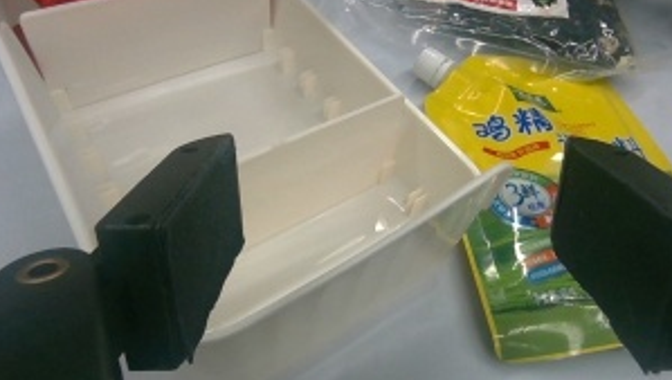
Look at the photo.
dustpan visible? No
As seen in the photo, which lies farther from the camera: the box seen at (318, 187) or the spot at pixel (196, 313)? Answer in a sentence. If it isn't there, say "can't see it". In terms of distance to the camera, between the box seen at (318, 187) and the spot at pixel (196, 313) the larger belongs to the box seen at (318, 187).
